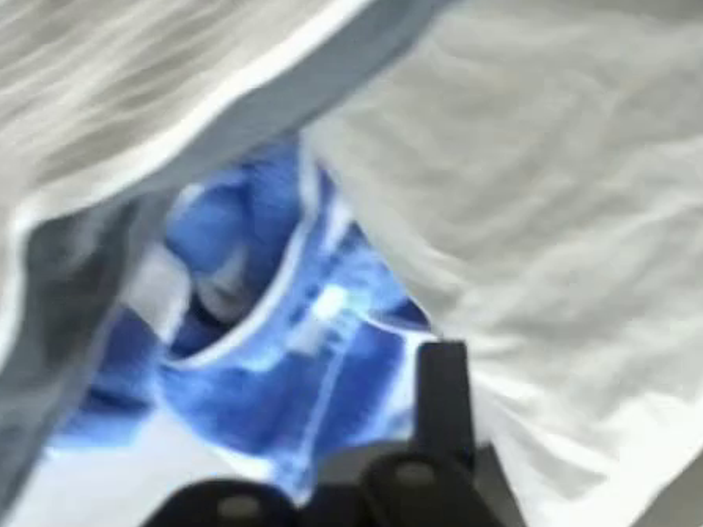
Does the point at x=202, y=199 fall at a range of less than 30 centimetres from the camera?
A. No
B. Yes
A
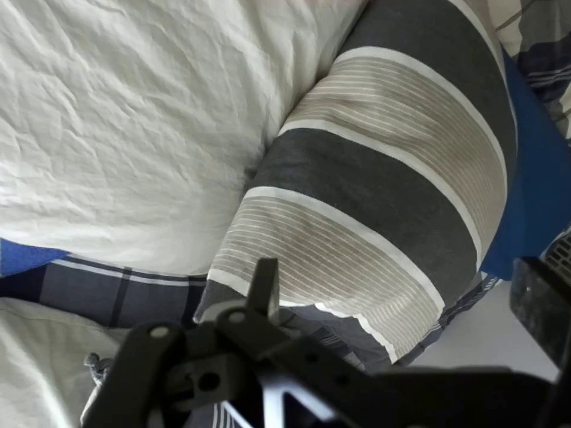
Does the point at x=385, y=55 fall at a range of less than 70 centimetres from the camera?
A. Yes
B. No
A
